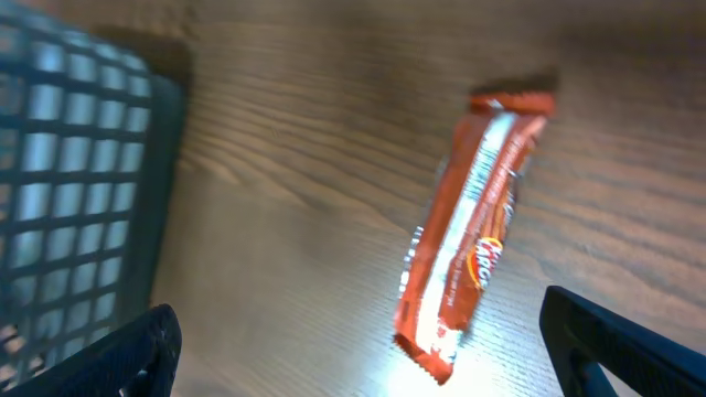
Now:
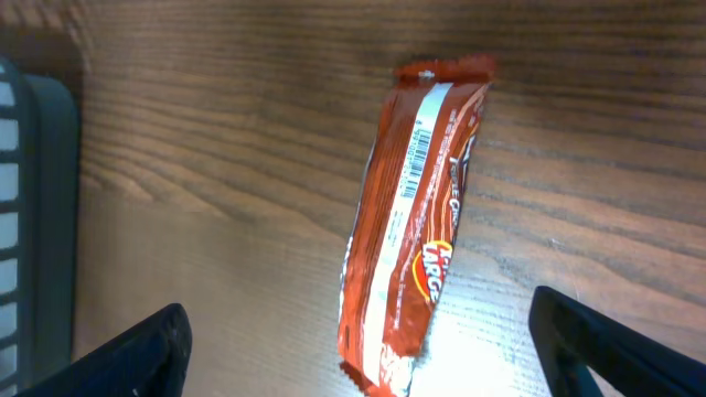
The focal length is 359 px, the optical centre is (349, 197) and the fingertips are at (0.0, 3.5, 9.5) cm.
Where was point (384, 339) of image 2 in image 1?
[439, 313]
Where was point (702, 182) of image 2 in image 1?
out of view
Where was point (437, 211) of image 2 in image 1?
[494, 212]
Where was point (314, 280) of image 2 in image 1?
[377, 265]
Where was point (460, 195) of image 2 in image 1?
[514, 203]
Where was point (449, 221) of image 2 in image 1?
[503, 222]
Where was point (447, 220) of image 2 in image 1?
[501, 221]
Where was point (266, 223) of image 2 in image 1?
[340, 212]
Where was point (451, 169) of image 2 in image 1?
[510, 180]
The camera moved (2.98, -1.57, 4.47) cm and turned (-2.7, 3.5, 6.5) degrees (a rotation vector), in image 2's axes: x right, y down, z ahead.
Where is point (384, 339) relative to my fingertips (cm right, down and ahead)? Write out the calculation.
Same point in image 1: (439, 313)
Lens distortion: small
Corrected for the turn = (439, 313) rotated by (2.7, -3.5, -6.5) degrees = (426, 284)
Shift in y = 284 - 339 = -55 px
Pixels from centre = 284 - 197 = 87 px
Depth = (focal length · move down - pixels from centre · move ahead) / shift = (359 · (-1.57) - 87 · 4.47) / (-55) = (-563.63 - 388.89) / (-55) = -952.52 / (-55) = 17.3 cm
Right of the camera = (x - centre x) · depth / focal length = (384 - 349) · 17.3 / 359 = 1.7 cm
Down from the camera = (y - centre y) · depth / focal length = (339 - 197) · 17.3 / 359 = 6.8 cm
From the fingertips = (right, down, depth) - fingertips = (1.7, 6.8, 17.3) - (0.0, 3.5, 9.5) = (1.7, 3.3, 7.8) cm
Would the fingertips close on that exact spot? no
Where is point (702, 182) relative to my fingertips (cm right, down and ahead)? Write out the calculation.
Same point in image 1: out of view, so can't triangulate
Estimated depth ≈ 13.9 cm
Right of the camera = (x - centre x) · depth / focal length = (702 - 349) · 13.9 / 359 = 13.7 cm
Down from the camera = (y - centre y) · depth / focal length = (182 - 197) · 13.9 / 359 = -0.6 cm
From the fingertips = (right, down, depth) - fingertips = (13.7, -0.6, 13.9) - (0.0, 3.5, 9.5) = (13.7, -4.1, 4.4) cm
Would the fingertips close on that exact spot? no
